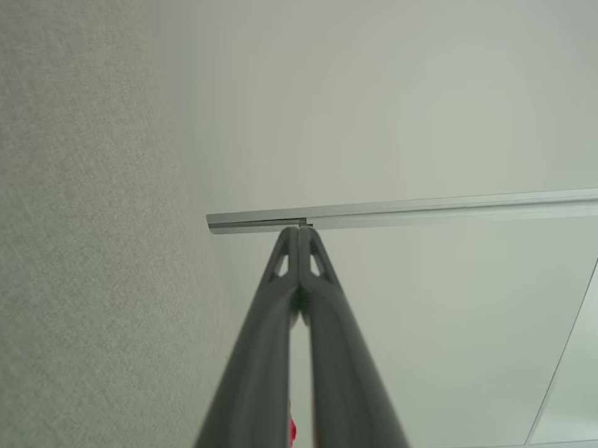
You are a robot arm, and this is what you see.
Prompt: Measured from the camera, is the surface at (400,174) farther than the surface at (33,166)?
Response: yes

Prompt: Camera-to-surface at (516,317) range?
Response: 826 mm

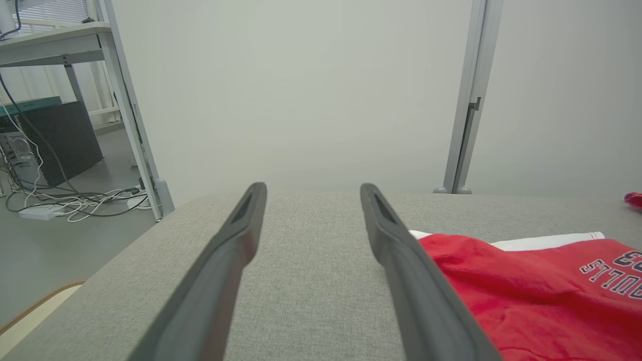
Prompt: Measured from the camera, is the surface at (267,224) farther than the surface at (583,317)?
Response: yes

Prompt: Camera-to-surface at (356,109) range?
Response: 689 mm

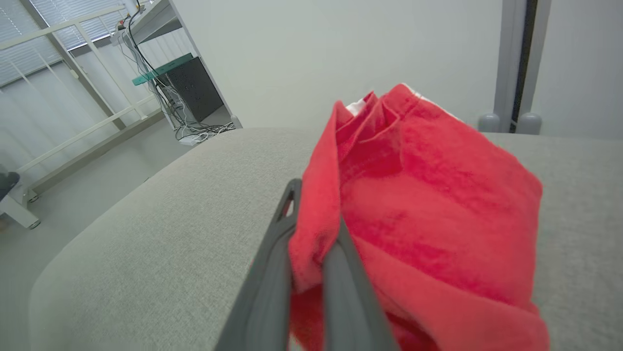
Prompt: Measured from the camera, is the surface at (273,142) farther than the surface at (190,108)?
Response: no

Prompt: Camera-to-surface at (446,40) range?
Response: 465 mm

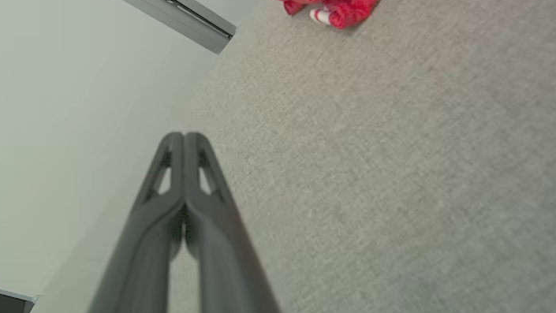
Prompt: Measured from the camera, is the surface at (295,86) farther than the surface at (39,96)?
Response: no

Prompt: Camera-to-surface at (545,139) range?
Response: 151 mm

